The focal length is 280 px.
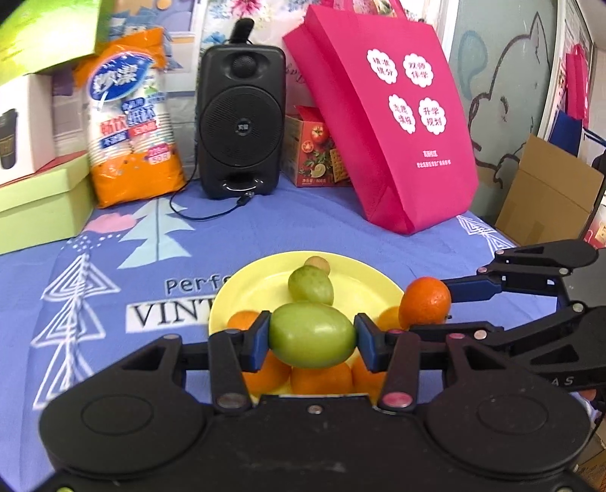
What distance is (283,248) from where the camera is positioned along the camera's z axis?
33.0 centimetres

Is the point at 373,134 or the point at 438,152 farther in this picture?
the point at 438,152

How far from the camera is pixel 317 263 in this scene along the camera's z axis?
0.287 metres

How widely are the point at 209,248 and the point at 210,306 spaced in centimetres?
9.0

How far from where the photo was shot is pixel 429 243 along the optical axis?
1.286 ft

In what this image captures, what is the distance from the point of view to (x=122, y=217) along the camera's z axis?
32.8cm

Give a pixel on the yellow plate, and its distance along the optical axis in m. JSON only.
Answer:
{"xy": [364, 280], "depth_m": 0.296}

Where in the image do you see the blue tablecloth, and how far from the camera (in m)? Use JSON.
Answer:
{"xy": [114, 295], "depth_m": 0.225}

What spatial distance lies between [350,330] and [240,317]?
10.3cm

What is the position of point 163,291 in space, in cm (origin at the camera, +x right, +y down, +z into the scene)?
(-14.5, 4.1, 24.5)

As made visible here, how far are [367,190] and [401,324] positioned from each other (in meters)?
0.256

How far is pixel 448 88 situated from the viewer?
1.503ft

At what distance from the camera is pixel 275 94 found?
35.2 cm

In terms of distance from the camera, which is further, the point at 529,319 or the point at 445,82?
the point at 445,82

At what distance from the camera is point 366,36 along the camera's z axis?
0.388m

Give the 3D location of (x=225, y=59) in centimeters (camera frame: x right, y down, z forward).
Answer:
(-11.7, -25.4, 30.2)

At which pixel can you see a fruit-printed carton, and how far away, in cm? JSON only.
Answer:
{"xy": [318, 151], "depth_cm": 44.0}

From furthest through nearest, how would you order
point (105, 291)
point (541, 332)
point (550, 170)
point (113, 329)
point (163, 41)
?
point (550, 170) → point (163, 41) → point (105, 291) → point (113, 329) → point (541, 332)

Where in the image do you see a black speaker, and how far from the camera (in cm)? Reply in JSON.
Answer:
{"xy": [241, 121], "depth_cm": 35.1}

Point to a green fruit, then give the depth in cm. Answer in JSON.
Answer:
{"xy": [313, 335], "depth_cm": 13.1}

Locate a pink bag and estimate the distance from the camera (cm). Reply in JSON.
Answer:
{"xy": [386, 121], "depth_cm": 37.6}

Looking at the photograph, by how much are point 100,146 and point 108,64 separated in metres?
0.124

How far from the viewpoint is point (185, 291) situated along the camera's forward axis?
0.252 m
